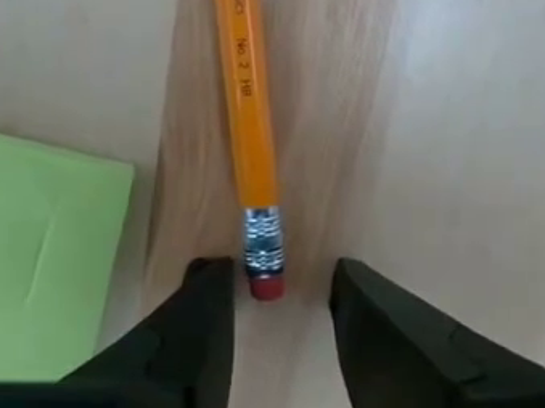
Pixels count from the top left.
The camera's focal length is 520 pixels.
The spot at 176,296 lies at roughly 3.2 inches from the camera.
A straight line from the spot at 214,177 to the spot at 98,211 would be 0.9 inches long.
The actual distance between the spot at 176,296 and the spot at 274,225 is close to 0.9 inches.
The depth of the spot at 274,225 is 3.8 inches.
The spot at 524,82 and the spot at 454,296 are 1.7 inches apart.
The image puts the spot at 98,211 at a depth of 3.7 inches.
